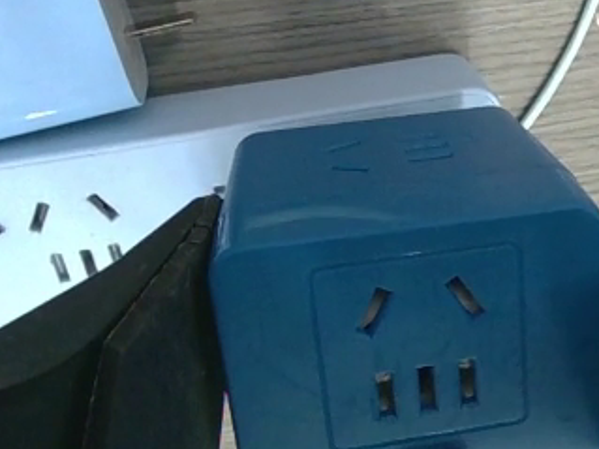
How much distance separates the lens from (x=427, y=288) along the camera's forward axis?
4.56 inches

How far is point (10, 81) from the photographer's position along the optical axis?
6.83 inches

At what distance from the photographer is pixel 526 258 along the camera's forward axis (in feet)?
0.376

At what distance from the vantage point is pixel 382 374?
0.119m

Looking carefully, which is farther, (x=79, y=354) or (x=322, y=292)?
(x=322, y=292)

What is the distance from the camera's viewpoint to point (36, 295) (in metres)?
0.203

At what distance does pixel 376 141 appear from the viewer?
14.7cm

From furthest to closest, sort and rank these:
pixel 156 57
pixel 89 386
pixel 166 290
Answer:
pixel 156 57 > pixel 166 290 > pixel 89 386

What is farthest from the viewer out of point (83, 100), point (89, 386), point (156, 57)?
point (156, 57)

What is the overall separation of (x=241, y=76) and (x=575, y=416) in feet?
0.396

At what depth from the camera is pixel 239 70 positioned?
0.671 ft

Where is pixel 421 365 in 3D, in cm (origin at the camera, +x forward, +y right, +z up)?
(11.9, 1.8, -2.0)

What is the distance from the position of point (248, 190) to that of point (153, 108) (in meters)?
0.071

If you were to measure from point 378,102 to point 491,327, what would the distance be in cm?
8.0

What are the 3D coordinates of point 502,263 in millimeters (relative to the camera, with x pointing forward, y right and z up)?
(115, 29, -6)

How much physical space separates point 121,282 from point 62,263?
9.0 cm

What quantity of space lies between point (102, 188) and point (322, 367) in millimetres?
88

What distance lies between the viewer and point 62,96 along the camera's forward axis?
0.176 meters

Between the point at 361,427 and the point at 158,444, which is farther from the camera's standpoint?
the point at 361,427

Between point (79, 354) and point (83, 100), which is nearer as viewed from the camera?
point (79, 354)

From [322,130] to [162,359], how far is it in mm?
70

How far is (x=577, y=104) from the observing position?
0.215 meters

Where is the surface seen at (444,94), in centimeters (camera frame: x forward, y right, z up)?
(18.3, 3.3, 3.0)
